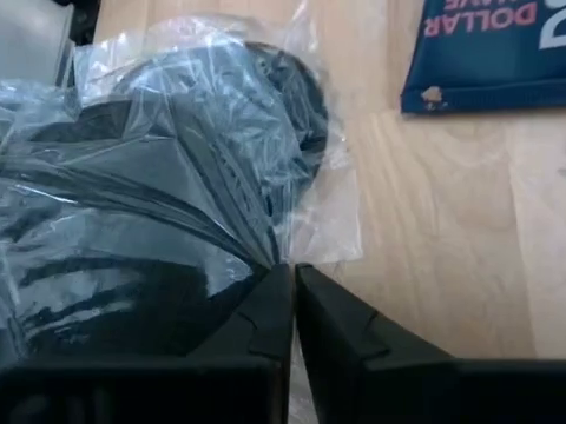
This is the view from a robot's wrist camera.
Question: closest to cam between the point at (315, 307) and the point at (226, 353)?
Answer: The point at (226, 353)

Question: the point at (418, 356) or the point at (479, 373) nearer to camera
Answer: The point at (479, 373)

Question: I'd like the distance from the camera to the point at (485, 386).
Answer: 3.6 cm

